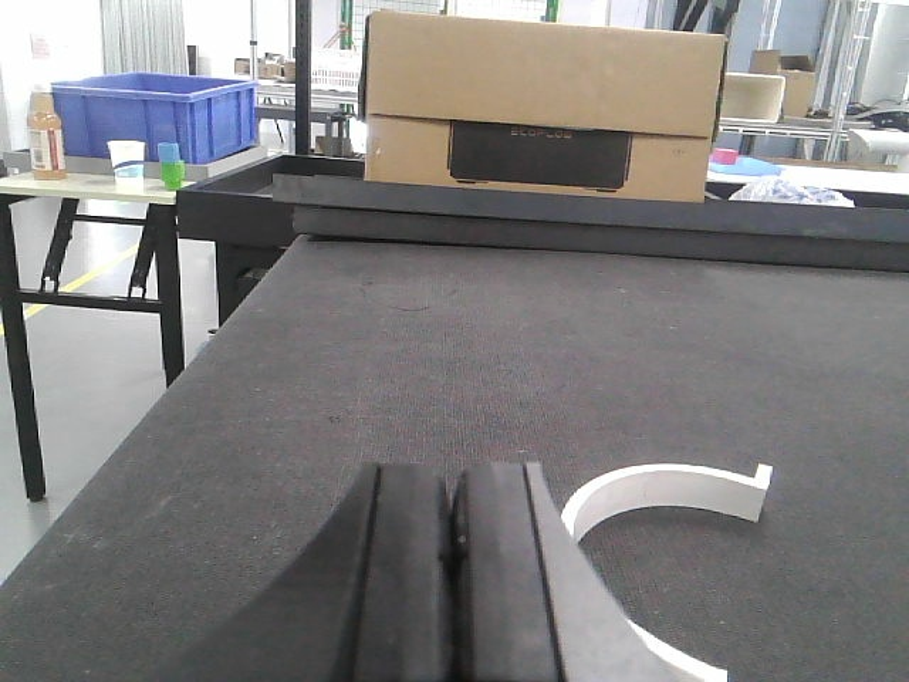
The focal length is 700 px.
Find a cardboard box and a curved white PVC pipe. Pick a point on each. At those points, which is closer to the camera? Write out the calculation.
Cardboard box: at (475, 103), depth ≈ 90.0 cm
Curved white PVC pipe: at (619, 490), depth ≈ 38.2 cm
Compare the depths: 38.2 < 90.0
Closer to the camera: curved white PVC pipe
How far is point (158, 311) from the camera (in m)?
1.423
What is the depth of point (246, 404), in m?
0.483
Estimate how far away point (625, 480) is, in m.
0.381
